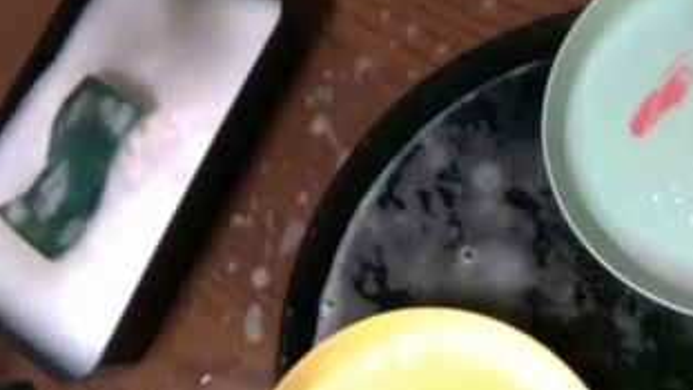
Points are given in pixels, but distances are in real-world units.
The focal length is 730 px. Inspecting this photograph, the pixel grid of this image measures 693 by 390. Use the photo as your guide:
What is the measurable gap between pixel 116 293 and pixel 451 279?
0.201 meters

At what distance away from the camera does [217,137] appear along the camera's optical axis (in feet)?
1.414

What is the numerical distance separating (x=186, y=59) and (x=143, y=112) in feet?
0.147

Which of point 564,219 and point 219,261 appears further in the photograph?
point 219,261

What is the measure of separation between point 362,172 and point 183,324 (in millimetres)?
148

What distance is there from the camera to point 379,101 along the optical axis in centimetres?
44.0

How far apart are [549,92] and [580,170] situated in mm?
43

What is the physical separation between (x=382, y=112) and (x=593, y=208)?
0.141 metres

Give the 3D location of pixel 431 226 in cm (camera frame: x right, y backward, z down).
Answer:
(4.8, -40.0, 1.7)

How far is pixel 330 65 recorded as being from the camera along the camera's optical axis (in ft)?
1.516

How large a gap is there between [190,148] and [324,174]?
0.286 feet

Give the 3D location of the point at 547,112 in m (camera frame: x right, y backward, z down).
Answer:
(0.102, -0.360, -0.042)

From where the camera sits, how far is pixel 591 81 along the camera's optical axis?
0.362 meters

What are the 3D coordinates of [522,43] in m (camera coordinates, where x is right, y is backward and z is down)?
(0.098, -0.392, -0.084)

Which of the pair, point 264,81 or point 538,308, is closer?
point 538,308

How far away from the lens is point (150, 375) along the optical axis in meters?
0.454

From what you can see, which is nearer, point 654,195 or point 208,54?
point 654,195

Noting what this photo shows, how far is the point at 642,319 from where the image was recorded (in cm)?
34.3

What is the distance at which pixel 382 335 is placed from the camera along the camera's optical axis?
367 mm

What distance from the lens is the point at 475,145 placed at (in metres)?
0.402

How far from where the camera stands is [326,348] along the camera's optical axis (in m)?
0.370
